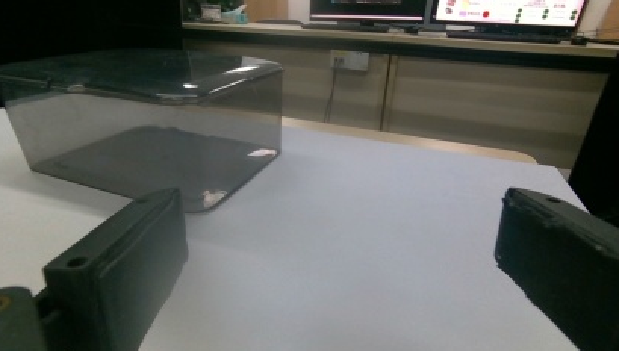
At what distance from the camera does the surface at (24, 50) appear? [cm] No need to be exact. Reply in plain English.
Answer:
The z-distance from the camera to the surface at (24, 50) is 118 cm.
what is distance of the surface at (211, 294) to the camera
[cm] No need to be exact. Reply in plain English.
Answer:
From the viewpoint of this photo, the surface at (211, 294) is 20 cm away.
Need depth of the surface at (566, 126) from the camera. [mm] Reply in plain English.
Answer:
The z-distance from the camera to the surface at (566, 126) is 1319 mm.
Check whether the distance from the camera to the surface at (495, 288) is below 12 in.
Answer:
yes
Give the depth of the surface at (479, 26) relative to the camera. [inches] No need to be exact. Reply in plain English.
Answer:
The distance between the lens and the surface at (479, 26) is 60 in.
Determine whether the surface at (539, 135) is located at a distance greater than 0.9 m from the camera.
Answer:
yes
